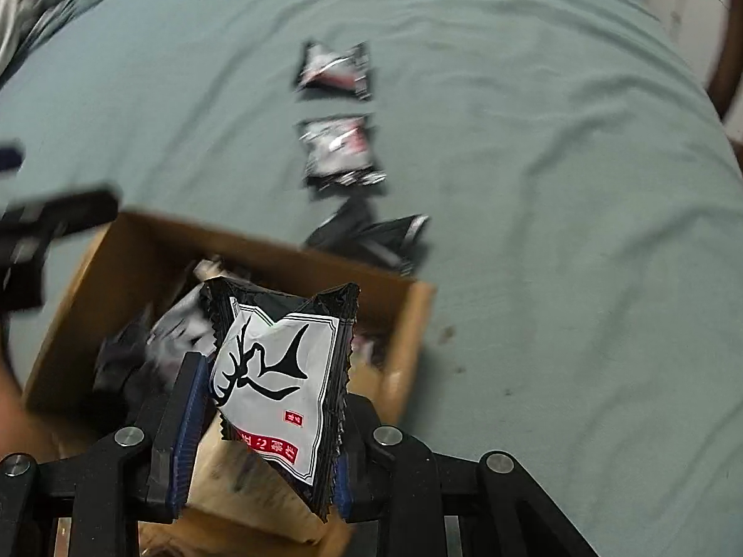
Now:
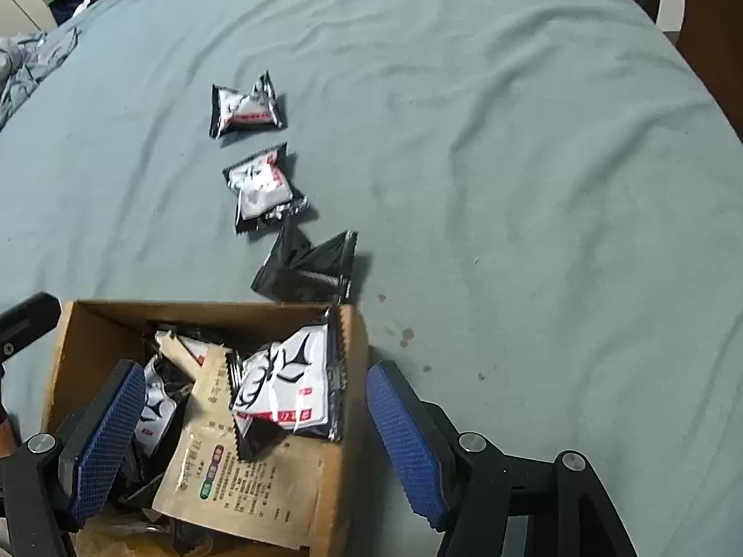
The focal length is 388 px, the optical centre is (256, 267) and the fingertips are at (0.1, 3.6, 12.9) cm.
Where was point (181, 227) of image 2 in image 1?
[240, 168]
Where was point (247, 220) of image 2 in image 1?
[317, 177]
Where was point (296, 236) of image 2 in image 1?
[363, 207]
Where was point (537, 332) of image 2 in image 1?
[563, 365]
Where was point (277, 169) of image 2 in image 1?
[361, 135]
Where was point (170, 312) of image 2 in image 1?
[223, 245]
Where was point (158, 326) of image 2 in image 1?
[205, 256]
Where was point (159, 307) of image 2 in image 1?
[213, 237]
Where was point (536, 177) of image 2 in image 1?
[592, 224]
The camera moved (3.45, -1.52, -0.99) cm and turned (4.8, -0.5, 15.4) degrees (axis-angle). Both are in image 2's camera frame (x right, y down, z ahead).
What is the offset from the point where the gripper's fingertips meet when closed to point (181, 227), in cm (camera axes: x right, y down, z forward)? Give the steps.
Match in image 1: (240, 168)
Lens distortion: small
Corrected for the turn = (240, 168) rotated by (-4.8, 0.5, -15.4) degrees = (223, 209)
Shift in x = 223 − 181 = 42 px
Pixels from centre = 223 − 256 = -33 px
Depth = (focal length × move right − pixels from centre × move ahead) / shift = (388 × 3.45 − (-33) × (-0.99)) / 42 = (1338.6 − 32.67) / 42 = 1305.93 / 42 = 31.1 cm
Right of the camera = (x − centre x) × depth / focal length = (181 − 256) × 31.1 / 388 = -6.0 cm
Down from the camera = (y − centre y) × depth / focal length = (227 − 267) × 31.1 / 388 = -3.2 cm
From the fingertips = (right, down, depth) − fingertips = (-6.0, -3.2, 31.1) − (0.1, 3.6, 12.9) = (-6.1, -6.8, 18.2) cm
Between the fingers? no
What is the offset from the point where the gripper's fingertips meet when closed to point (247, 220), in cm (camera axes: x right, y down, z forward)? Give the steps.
Match in image 1: (317, 177)
Lens distortion: small
Corrected for the turn = (317, 177) rotated by (-4.8, 0.5, -15.4) degrees = (298, 197)
Shift in x = 298 − 247 = 51 px
Pixels from centre = 298 − 256 = 42 px
Depth = (focal length × move right − pixels from centre × move ahead) / shift = (388 × 3.45 − 42 × (-0.99)) / 51 = (1338.6 − (-41.58)) / 51 = 1380.18 / 51 = 27.1 cm
Right of the camera = (x − centre x) × depth / focal length = (247 − 256) × 27.1 / 388 = -0.6 cm
Down from the camera = (y − centre y) × depth / focal length = (220 − 267) × 27.1 / 388 = -3.3 cm
From the fingertips = (right, down, depth) − fingertips = (-0.6, -3.3, 27.1) − (0.1, 3.6, 12.9) = (-0.7, -6.9, 14.2) cm
Between the fingers? no
